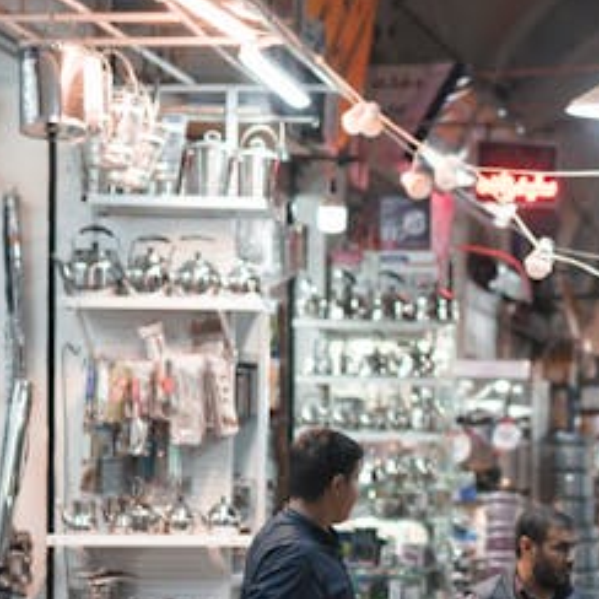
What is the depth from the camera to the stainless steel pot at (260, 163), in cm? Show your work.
Edge pixels: (264, 123), (250, 199)
Actual size across the view ≈ 25.8 cm
Apparent size = √((264 − 250)² + (199 − 123)²) = 77 px
Focal length ≈ 2390 px
Distance from the camera = focal length × actual size / apparent size = 2390 × 25.8 / 77 = 800.8 cm
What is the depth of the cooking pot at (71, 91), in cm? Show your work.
Edge pixels: (20, 91), (112, 91)
Actual size across the view ≈ 28.3 cm
Apparent size = 112 − 20 = 92 px
Distance from the camera = focal length × actual size / apparent size = 2390 × 28.3 / 92 = 735.2 cm
